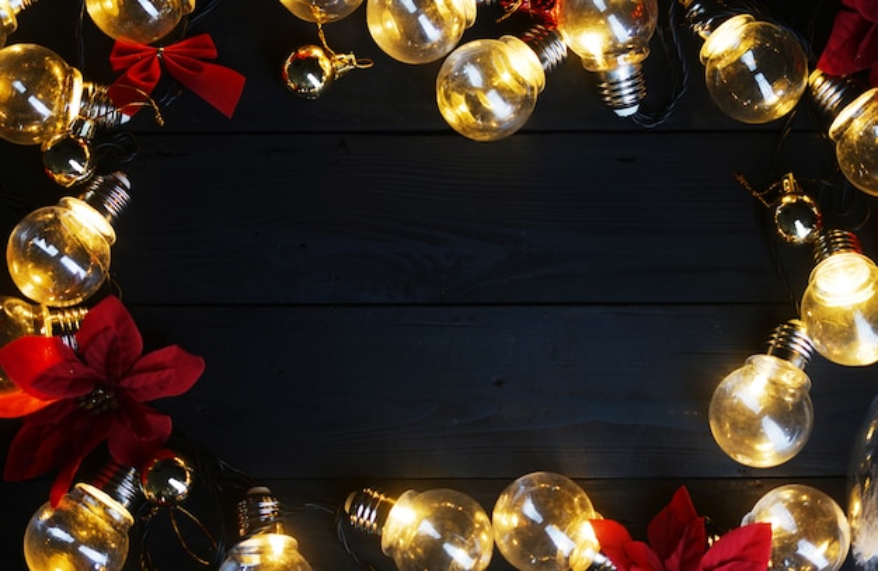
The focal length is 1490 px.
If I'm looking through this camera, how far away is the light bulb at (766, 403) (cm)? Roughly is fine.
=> 70 centimeters
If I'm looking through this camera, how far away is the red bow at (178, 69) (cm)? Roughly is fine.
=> 73 centimeters
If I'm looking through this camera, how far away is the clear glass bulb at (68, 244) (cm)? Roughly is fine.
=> 69 centimeters
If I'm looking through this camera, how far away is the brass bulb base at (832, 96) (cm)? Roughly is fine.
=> 72 centimeters
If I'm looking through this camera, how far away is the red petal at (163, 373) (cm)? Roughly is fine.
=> 72 centimeters
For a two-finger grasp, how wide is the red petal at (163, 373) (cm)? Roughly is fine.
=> 2 centimeters
